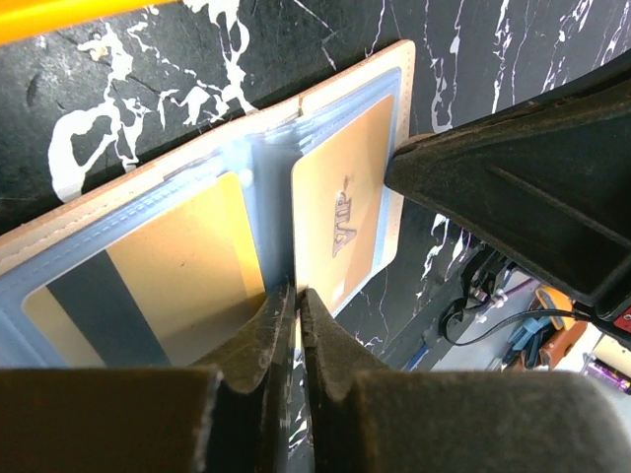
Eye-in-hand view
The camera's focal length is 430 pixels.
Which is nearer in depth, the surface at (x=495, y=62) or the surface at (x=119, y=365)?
The surface at (x=119, y=365)
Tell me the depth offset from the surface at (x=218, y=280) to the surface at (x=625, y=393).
2188 mm
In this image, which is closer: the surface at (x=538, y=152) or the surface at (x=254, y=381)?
The surface at (x=254, y=381)
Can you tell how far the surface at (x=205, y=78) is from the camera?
97 mm
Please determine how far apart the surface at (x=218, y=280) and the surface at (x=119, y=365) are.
32 mm
